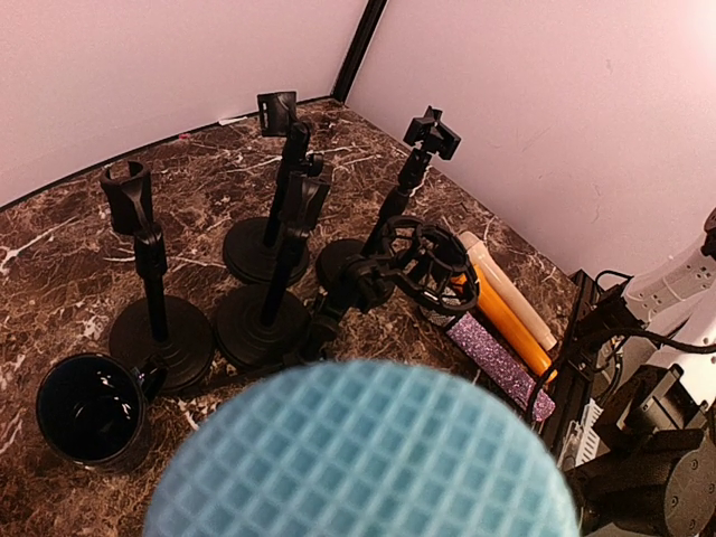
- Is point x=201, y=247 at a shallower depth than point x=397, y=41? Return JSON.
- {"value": true}
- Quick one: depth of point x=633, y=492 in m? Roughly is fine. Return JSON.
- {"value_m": 0.16}
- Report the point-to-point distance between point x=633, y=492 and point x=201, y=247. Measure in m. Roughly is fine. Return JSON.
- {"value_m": 0.49}
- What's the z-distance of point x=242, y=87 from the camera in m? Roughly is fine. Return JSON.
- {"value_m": 0.66}
